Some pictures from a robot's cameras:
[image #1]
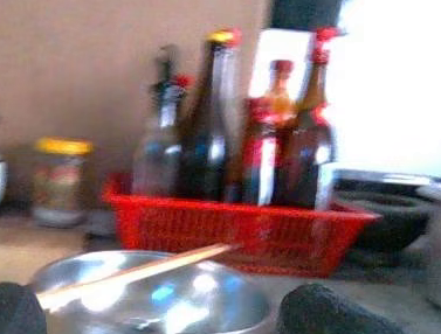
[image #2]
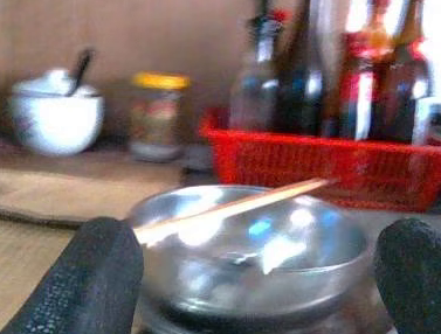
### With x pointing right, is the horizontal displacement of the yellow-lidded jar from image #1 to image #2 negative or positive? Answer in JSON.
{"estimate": "positive"}

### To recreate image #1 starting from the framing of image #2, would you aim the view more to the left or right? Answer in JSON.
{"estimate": "right"}

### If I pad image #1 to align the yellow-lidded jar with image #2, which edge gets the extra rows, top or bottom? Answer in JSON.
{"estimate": "bottom"}

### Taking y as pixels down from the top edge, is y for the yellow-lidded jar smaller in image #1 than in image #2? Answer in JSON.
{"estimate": "no"}

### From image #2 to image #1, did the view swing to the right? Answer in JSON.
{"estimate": "yes"}

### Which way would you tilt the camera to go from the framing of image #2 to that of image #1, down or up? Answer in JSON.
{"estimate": "up"}

